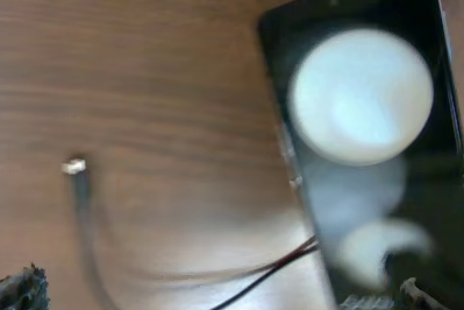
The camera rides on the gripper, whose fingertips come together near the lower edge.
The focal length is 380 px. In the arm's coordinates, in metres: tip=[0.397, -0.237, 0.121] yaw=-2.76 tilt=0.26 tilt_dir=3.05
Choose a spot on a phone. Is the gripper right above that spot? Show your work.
Phone: at (399, 192)
Spot straight below the gripper: (170, 94)
Error right in the picture ~ 0.089 m
Error up in the picture ~ -0.020 m
Picture right, in the arm's axes = (cos(yaw), sin(yaw)) = (cos(-2.76), sin(-2.76)) = (-0.928, -0.372)
Picture up, in the arm's axes = (-sin(yaw), cos(yaw)) = (0.372, -0.928)
Move = error right * picture right + error up * picture up = 0.089 * (-0.928, -0.372) + (-0.020) * (0.372, -0.928) = (-0.090, -0.015) m
Target = tip + move = (0.397, -0.237) + (-0.090, -0.015) = (0.307, -0.252) m
Length of the move = sqrt((-0.090)**2 + (-0.015)**2) = 0.091 m
Lined up (within 0.02 m)? 0.091 >= 0.02, so no
